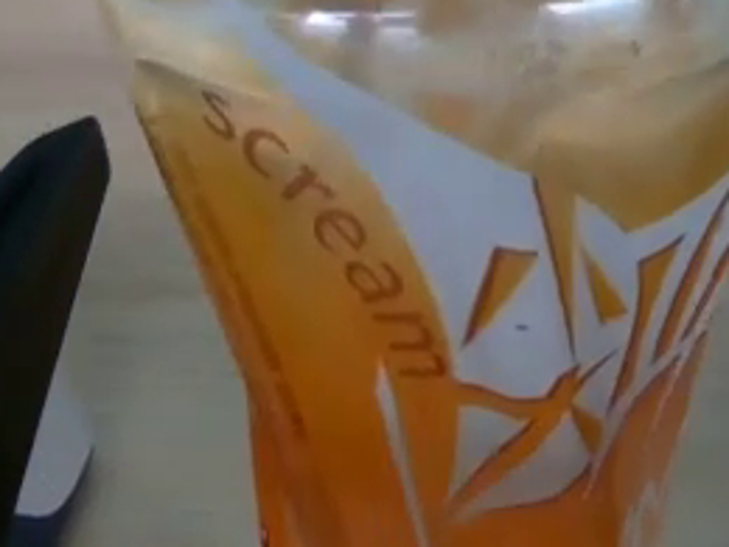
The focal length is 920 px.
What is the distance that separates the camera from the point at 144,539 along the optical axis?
21.5cm

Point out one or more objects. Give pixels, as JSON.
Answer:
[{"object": "orange bottle", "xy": [475, 323]}]

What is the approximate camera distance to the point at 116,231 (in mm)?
296

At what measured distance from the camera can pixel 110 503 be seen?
0.224m

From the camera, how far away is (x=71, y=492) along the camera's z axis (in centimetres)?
21.8

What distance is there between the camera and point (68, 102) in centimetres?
36.4

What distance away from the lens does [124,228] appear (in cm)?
29.6

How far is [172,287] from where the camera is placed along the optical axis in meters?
0.274
